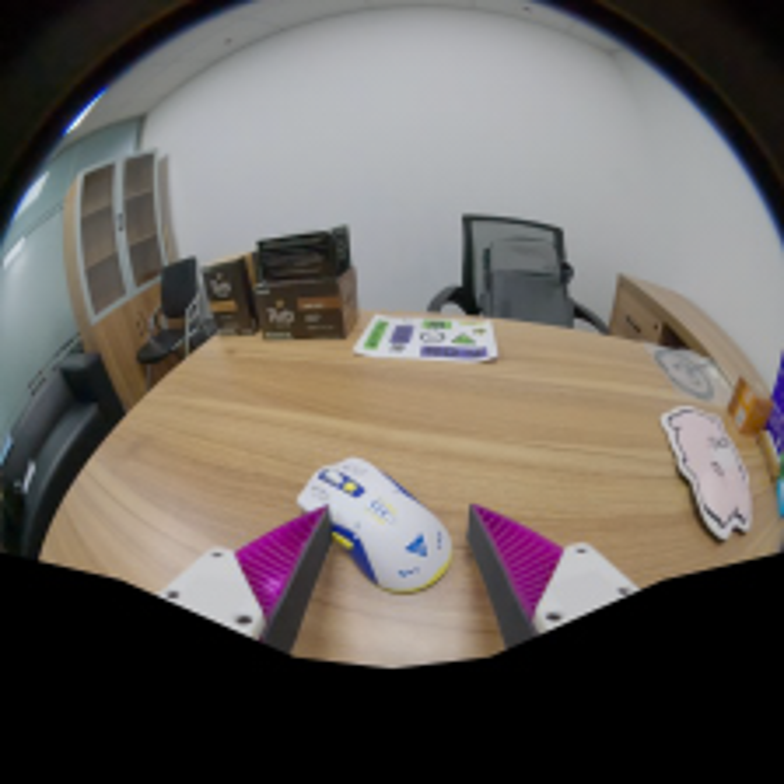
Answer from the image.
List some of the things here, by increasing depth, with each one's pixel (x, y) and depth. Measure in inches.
- white computer mouse: [383, 526]; 6.7 in
- black box: [323, 253]; 15.5 in
- brown cardboard box: [288, 309]; 17.4 in
- brown cardboard box: [225, 281]; 17.6 in
- white sticker sheet: [446, 337]; 17.7 in
- black chair: [512, 267]; 37.3 in
- black chair: [180, 281]; 61.4 in

